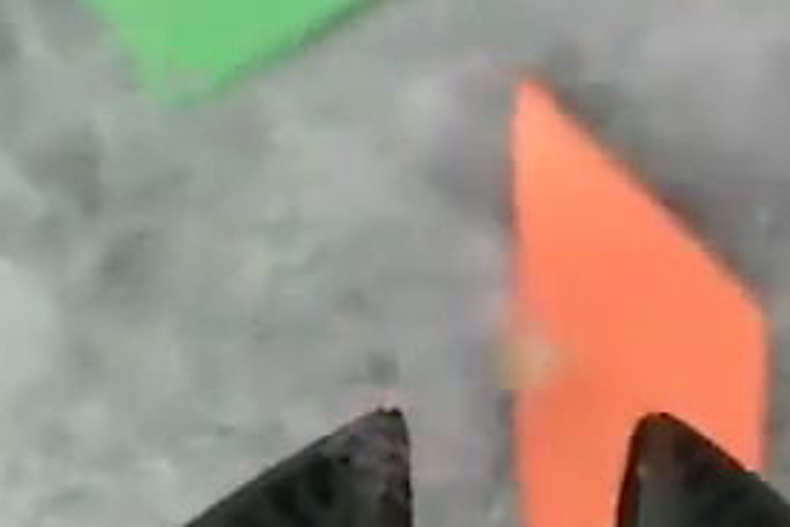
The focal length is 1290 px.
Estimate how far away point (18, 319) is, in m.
0.138
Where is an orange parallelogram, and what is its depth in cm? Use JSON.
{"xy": [636, 325], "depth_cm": 13.5}
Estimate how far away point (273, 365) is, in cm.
14.1
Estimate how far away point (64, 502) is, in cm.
14.4
